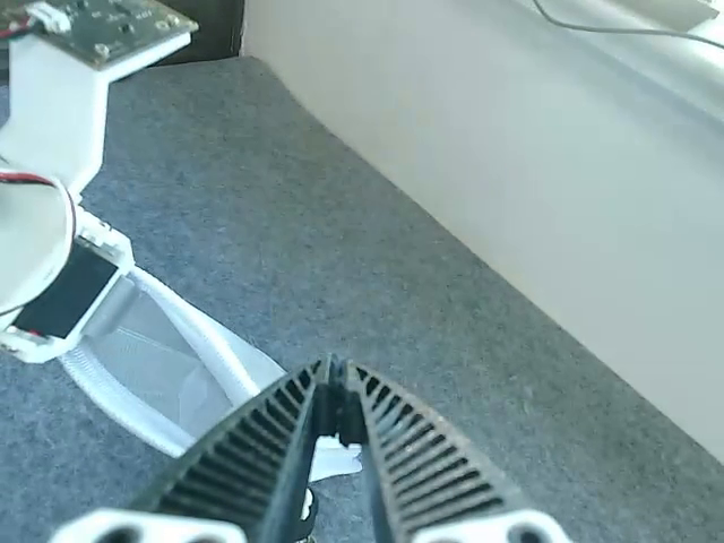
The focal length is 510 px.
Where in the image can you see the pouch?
[160,356]

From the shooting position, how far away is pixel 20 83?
0.486 feet

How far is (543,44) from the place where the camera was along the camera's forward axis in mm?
425

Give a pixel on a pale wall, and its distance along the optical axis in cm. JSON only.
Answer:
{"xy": [509, 170], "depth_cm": 49.7}

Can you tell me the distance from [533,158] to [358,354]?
0.24 metres

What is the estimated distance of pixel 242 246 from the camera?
484 millimetres

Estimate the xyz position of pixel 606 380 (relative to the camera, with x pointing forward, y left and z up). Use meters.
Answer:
(0.490, -0.221, -0.104)

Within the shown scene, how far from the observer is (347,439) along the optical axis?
116mm

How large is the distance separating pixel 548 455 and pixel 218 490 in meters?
0.39

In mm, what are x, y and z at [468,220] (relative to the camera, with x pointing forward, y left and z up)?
(557, -102, 57)

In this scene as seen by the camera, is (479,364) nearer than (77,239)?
No

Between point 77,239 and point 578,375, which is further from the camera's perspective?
point 578,375

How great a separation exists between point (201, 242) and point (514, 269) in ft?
1.04

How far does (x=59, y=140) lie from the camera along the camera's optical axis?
14.9 centimetres

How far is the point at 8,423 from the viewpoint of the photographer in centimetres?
32.4

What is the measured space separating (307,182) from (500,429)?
0.33 m

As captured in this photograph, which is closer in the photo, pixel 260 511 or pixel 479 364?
pixel 260 511

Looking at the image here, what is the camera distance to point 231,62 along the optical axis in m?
0.71

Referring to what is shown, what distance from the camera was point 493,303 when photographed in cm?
52.1
